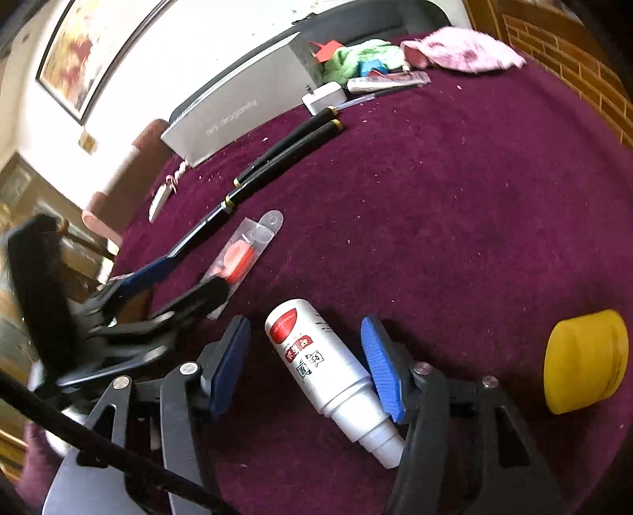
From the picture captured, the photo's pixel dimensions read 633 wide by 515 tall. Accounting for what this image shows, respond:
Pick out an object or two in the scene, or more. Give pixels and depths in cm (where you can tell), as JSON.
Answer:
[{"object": "white bottle", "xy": [323, 367], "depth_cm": 9.6}, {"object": "yellow jar", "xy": [586, 361]}]

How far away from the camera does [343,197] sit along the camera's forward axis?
7.04 inches

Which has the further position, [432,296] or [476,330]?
[432,296]

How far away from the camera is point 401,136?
0.179m

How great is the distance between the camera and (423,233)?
13.1cm

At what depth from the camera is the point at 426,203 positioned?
139 millimetres

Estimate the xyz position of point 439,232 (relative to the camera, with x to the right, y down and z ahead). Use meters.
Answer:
(0.079, -0.016, 0.125)

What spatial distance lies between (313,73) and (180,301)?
341mm

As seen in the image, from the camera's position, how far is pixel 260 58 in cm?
24.0

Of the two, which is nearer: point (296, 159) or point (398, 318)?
point (398, 318)

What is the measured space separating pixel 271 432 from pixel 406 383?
0.306 feet

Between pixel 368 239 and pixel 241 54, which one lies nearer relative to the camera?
pixel 368 239

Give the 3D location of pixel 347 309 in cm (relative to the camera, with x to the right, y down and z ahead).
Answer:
(2.4, 2.7, 13.5)

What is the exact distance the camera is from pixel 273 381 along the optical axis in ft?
0.443

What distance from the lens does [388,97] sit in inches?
8.65

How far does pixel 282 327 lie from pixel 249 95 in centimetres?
33.4

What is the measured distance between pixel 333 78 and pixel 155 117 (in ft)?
6.054

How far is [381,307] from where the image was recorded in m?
0.125
